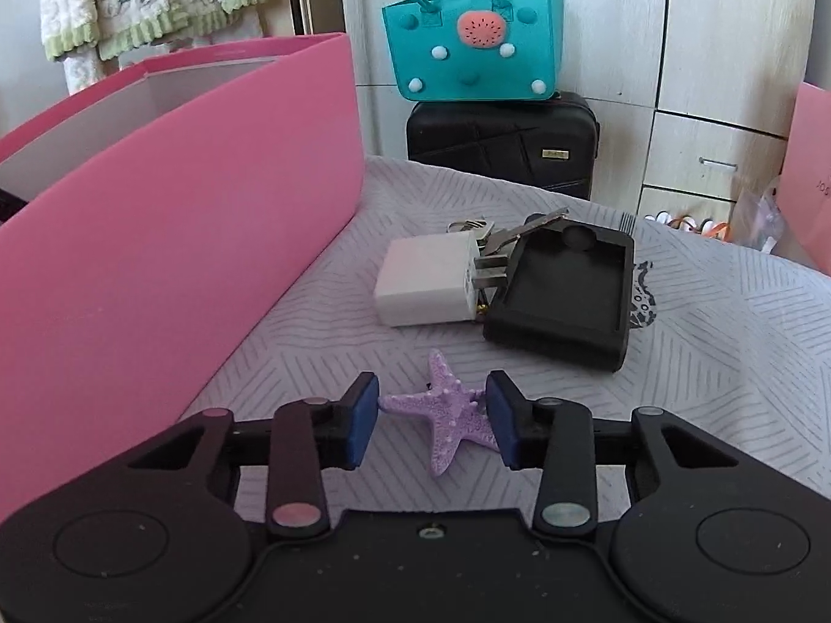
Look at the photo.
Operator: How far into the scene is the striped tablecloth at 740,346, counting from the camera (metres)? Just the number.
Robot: 0.186
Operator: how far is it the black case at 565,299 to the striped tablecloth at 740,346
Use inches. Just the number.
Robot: 3.8
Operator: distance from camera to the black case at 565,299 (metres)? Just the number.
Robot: 0.204
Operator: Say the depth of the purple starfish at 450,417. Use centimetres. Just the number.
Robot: 16.1
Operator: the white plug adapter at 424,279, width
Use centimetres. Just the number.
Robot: 4.4
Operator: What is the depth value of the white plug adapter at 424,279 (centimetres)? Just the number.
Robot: 20.0
